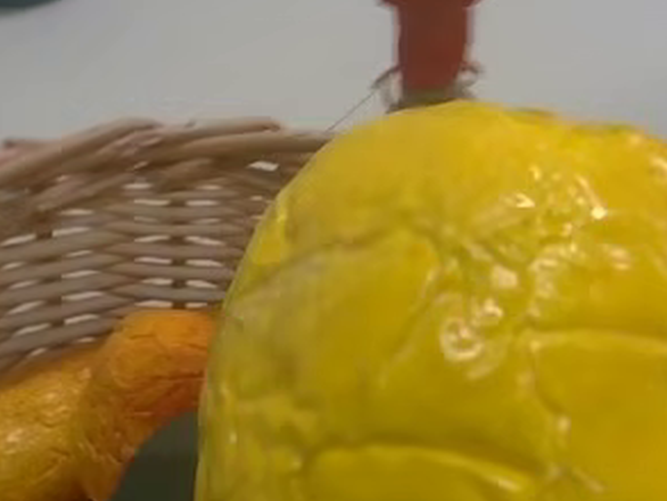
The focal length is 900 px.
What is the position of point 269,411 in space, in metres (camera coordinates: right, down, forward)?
(-0.004, 0.011, 0.061)

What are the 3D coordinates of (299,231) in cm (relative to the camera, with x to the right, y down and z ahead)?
(-0.3, -0.1, 6.9)

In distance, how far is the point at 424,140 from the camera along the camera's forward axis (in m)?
0.068

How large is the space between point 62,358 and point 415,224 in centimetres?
19.5

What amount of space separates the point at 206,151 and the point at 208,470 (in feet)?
0.600

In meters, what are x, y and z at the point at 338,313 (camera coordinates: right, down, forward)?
(0.000, 0.004, 0.061)

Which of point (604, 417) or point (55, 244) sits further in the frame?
point (55, 244)

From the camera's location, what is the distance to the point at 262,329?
0.065 metres

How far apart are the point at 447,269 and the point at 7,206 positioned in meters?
0.194

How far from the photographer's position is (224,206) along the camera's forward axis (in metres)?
0.249

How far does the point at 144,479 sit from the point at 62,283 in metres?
0.183

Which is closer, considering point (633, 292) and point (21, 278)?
point (633, 292)

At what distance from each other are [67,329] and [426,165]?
201 millimetres

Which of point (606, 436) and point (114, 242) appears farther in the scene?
point (114, 242)

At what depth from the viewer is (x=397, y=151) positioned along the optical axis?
0.068 m

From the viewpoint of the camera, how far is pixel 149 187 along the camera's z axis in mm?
244

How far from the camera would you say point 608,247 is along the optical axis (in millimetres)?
62

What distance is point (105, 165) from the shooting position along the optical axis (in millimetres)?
238

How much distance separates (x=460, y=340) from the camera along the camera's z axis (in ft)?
0.190

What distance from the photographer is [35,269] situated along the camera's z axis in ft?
0.791
